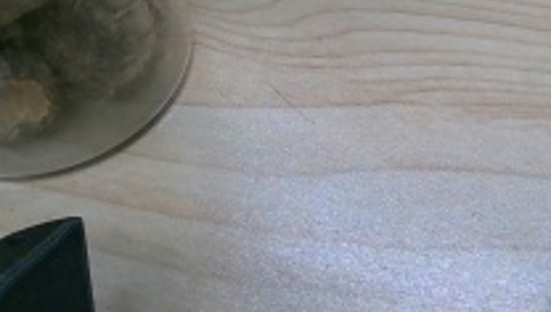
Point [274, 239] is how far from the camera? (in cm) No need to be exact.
10 cm.

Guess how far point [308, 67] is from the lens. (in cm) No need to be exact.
13 cm.

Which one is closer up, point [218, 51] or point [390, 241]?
Point [390, 241].

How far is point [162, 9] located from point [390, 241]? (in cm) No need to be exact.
6 cm.

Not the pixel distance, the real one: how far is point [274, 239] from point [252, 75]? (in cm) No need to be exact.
4 cm.

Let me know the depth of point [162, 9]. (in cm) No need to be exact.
11 cm.

